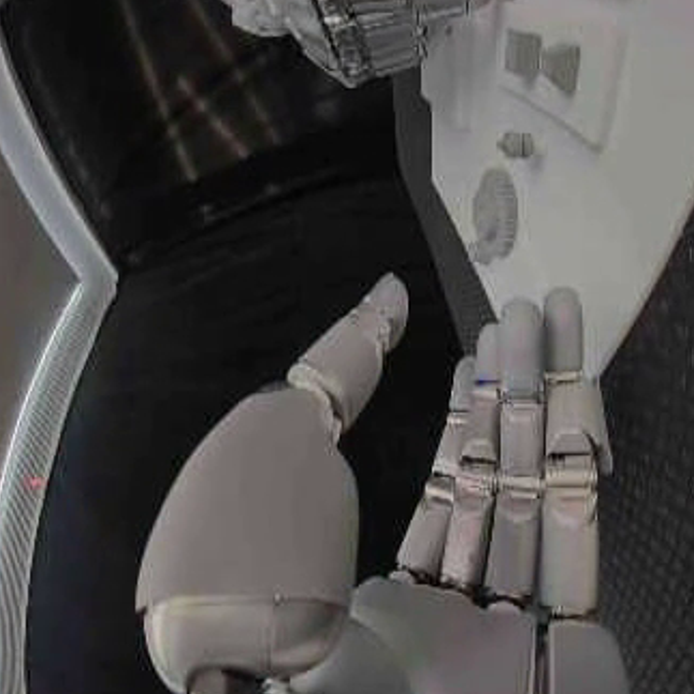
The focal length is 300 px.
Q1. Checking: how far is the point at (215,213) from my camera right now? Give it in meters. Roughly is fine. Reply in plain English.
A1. Close to 1.5 m.

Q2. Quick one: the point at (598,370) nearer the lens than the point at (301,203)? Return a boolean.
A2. True

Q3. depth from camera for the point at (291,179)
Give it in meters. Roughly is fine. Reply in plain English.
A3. I'd estimate 1.4 m.

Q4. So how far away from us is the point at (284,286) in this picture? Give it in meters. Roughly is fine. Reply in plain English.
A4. 1.2 m, roughly.

